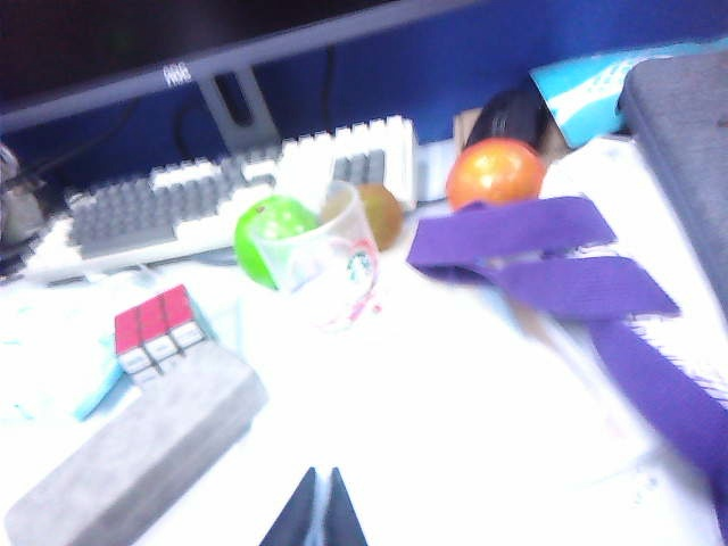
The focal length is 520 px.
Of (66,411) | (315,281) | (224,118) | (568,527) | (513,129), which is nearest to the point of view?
(568,527)

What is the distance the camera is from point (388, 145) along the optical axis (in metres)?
0.525

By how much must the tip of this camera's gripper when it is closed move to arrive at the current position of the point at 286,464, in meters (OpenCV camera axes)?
(-0.041, 0.076, 0.208)

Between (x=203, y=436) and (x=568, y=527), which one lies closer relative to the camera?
(x=568, y=527)

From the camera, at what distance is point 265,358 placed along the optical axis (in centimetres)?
38.3

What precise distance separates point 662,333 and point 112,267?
51.6 cm

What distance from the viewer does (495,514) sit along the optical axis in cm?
25.1

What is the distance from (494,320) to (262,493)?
0.179 meters

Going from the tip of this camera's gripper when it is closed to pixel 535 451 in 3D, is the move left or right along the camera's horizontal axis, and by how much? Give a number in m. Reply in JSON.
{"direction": "right", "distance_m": 0.094}

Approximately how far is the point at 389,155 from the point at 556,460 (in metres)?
0.336

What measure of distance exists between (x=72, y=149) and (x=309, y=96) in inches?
11.58

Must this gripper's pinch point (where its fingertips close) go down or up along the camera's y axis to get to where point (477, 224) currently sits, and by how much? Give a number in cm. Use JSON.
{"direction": "up", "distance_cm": 6.6}

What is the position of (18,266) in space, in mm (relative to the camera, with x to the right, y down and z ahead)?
(-423, -6, 625)

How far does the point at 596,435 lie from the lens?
0.267 metres

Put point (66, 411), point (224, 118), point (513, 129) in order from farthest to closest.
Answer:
point (224, 118), point (513, 129), point (66, 411)

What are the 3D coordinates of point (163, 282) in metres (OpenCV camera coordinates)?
(-0.208, 0.011, 0.522)

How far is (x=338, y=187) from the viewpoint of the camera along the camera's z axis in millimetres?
374

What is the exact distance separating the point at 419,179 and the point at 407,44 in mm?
142

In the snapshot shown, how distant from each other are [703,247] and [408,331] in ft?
0.590

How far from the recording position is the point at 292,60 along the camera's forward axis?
1.873ft

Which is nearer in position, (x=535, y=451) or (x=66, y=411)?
(x=535, y=451)

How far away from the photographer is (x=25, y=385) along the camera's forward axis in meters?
0.384

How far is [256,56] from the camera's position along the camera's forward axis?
445 mm

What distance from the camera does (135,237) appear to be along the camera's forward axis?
539 mm

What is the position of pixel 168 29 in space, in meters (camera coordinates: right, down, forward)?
(-0.168, -0.202, 0.434)

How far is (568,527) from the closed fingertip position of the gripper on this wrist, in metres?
0.192

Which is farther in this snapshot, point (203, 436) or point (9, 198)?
point (9, 198)
